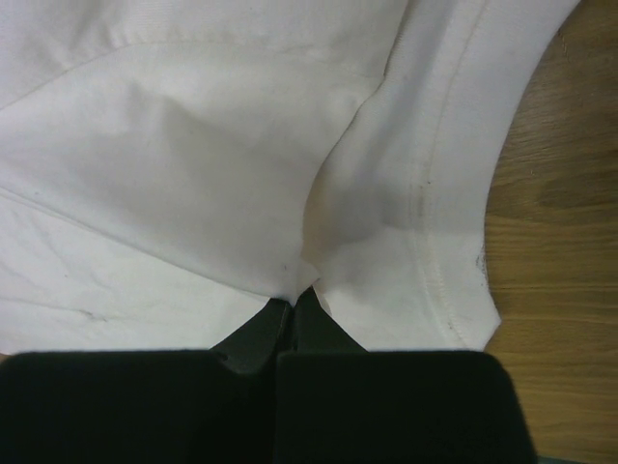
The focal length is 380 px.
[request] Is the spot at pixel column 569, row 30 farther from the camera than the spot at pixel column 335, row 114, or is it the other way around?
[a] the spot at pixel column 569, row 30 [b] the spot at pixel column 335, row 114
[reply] [b]
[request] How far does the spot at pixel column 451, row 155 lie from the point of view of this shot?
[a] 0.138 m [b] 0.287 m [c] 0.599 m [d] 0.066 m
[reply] [a]
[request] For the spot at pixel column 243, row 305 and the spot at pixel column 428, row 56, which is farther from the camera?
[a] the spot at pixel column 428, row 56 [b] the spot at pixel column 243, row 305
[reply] [b]
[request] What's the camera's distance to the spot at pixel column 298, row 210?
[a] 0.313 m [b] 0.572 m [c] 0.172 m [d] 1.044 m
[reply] [c]
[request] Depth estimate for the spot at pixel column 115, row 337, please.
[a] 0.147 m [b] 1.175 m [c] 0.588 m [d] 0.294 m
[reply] [d]
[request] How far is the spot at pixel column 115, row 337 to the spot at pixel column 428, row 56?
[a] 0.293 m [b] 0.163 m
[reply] [a]
